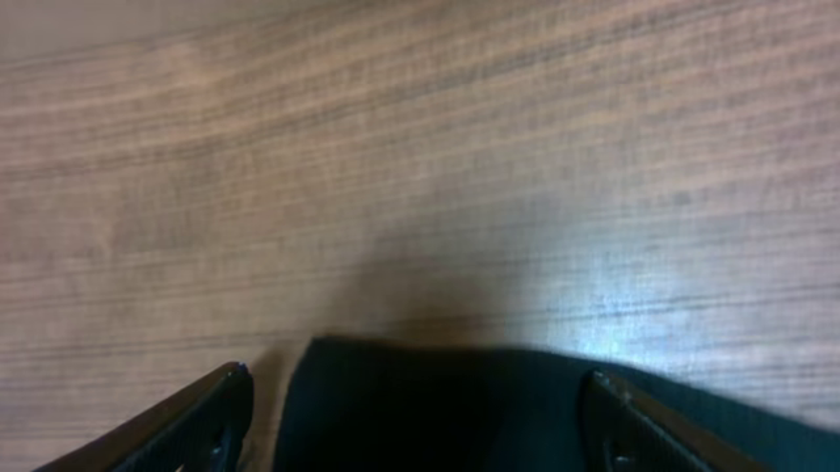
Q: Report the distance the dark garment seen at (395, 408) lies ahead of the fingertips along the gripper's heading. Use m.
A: 0.006 metres.
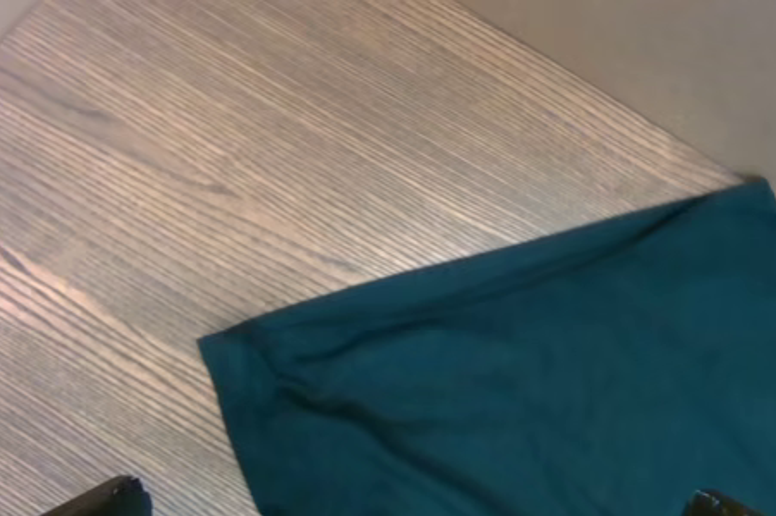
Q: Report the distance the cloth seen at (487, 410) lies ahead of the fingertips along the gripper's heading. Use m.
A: 0.269 metres.
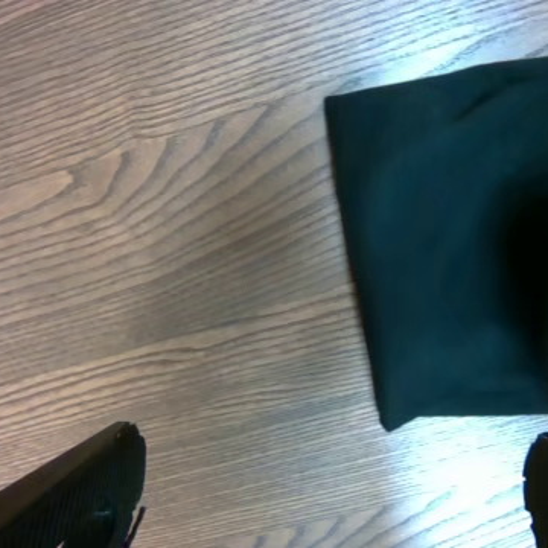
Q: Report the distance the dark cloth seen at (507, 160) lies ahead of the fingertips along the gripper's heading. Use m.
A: 0.225 metres.
